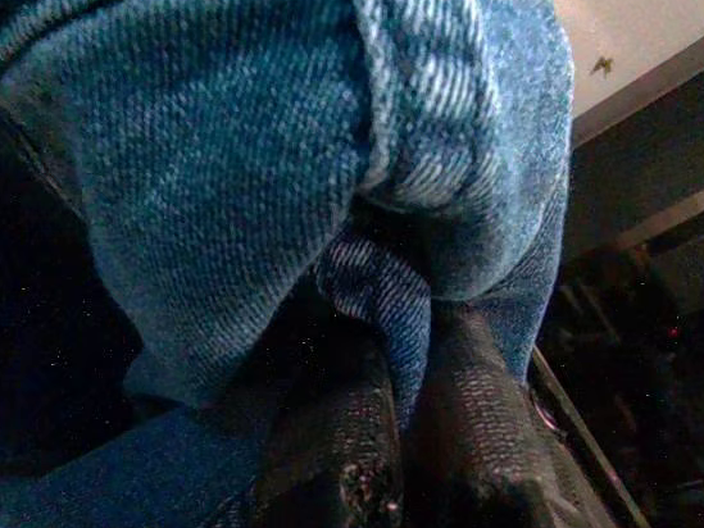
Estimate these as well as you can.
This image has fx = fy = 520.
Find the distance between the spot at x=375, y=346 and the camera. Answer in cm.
6.9
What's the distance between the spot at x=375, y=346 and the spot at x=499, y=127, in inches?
1.2
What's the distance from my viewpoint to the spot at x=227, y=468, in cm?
9.0
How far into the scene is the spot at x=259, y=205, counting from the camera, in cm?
5.6
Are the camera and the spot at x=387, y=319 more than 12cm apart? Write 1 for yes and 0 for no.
0
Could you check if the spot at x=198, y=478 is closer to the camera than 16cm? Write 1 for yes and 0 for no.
1
